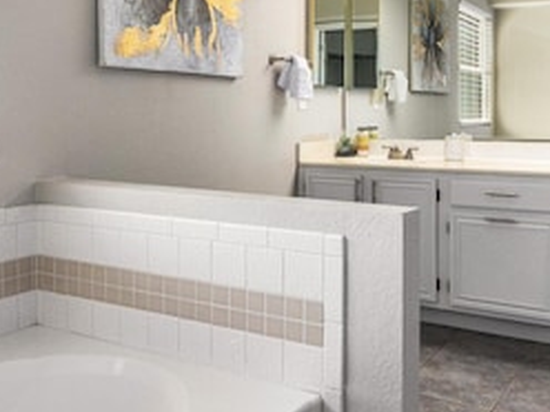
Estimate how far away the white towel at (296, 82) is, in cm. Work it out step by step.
Edges: (296, 54), (296, 102)
Physical span ≈ 24.0 cm
Span in pixels = 102 - 54 = 48 px
Focal length ≈ 700 px
Depth = focal length · physical span / span in pixels = 700 · 24.0 / 48 = 350.0 cm
